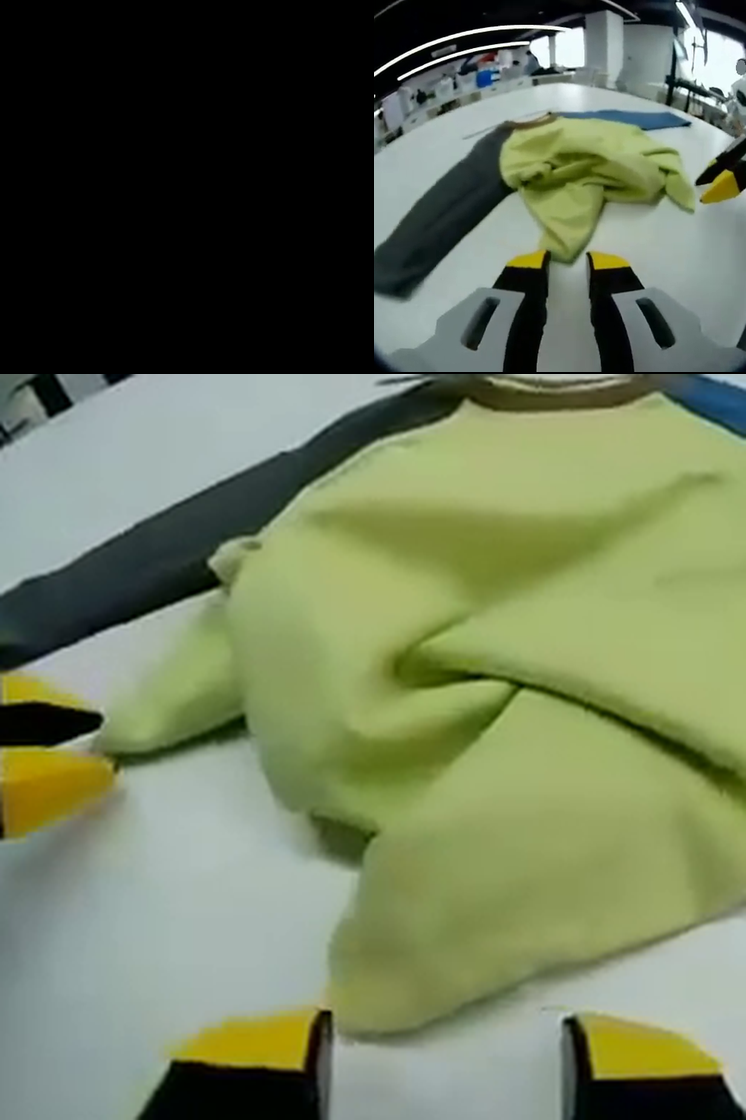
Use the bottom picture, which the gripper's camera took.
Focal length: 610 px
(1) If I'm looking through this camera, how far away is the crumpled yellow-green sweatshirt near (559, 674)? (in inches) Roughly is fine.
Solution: It's 6in away.
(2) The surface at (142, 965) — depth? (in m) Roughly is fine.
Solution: Its depth is about 0.16m.
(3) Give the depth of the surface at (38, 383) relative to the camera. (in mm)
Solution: 2564mm.
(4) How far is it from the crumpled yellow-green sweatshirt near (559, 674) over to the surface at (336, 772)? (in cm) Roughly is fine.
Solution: Looks like 6cm.
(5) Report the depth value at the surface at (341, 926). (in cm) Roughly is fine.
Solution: The camera is 15cm from the surface at (341, 926).
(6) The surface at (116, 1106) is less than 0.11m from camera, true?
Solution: No
